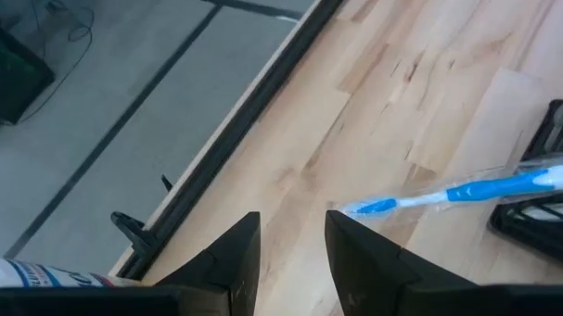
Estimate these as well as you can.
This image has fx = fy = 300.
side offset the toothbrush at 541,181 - Right by 151 millimeters.
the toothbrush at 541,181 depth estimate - 176 millimeters.
